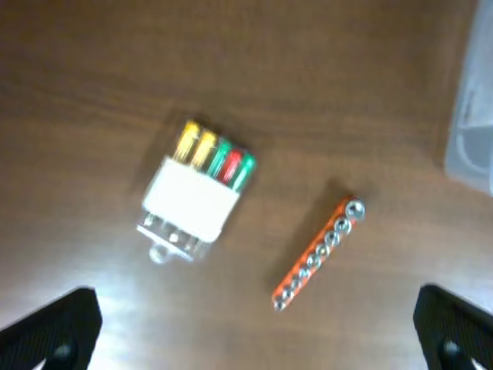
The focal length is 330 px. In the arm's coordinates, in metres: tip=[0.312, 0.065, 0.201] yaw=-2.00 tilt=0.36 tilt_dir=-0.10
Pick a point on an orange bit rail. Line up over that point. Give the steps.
Orange bit rail: at (320, 252)
Spot straight below the gripper: (286, 196)
Gap right in the image ≈ 0.031 m
Gap up in the image ≈ -0.046 m
Image right, in the arm's axes = (cos(yaw), sin(yaw)) = (cos(-2.00), sin(-2.00)) = (-0.416, -0.909)
Image up, in the arm's axes = (-sin(yaw), cos(yaw)) = (0.909, -0.416)
Move = gap right · image right + gap up · image up = 0.031 · (-0.416, -0.909) + (-0.046) · (0.909, -0.416) = (-0.055, -0.009) m
Goal = tip + move = (0.312, 0.065) + (-0.055, -0.009) = (0.257, 0.056) m
Distance to move = √((-0.055)² + (-0.009)²) = 0.056 m
Lined up already (within 0.02 m)? 0.056 ≥ 0.02, so no
